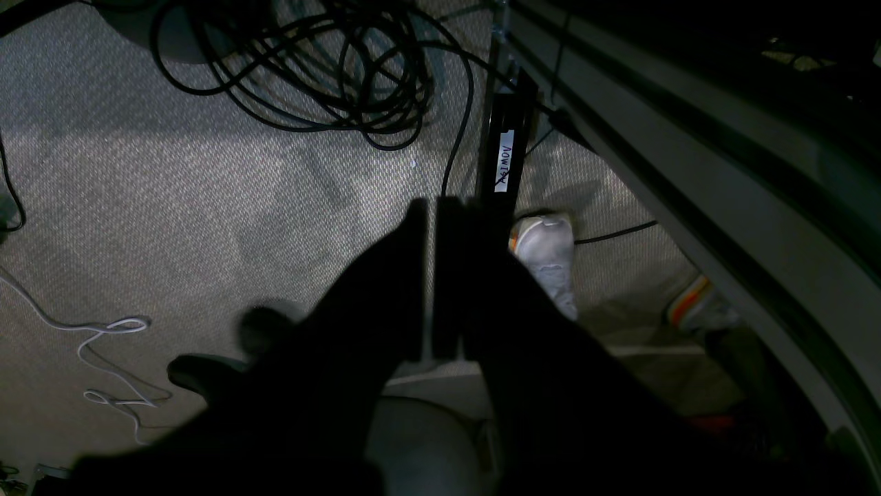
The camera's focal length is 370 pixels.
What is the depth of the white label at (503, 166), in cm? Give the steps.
Real span ≈ 10.3 cm
Edge pixels: (500, 191), (508, 131)
Apparent span = √((508 - 500)² + (191 - 131)²) = 61 px
Depth = focal length × real span / apparent span = 370 × 10.3 / 61 = 62.5 cm
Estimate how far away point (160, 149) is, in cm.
64.8
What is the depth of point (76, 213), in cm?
72.1
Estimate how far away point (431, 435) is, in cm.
118.0
